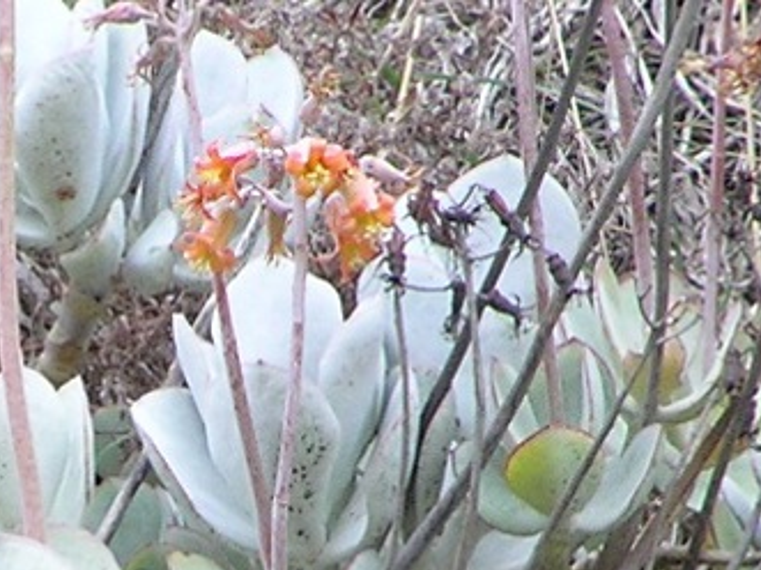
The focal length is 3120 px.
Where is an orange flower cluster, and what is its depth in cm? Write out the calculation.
Location: (306, 180)
Opposite edges: (178, 203), (394, 201)
Size in pixels = sqrt((394 - 178)^2 + (203 - 201)^2) = 216 px
Physical size ≈ 7.3 cm
Depth = focal length * physical size / size in pixels = 3120 * 7.3 / 216 = 105.4 cm
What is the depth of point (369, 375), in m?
1.202
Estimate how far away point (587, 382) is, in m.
1.241
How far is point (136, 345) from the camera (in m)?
1.505
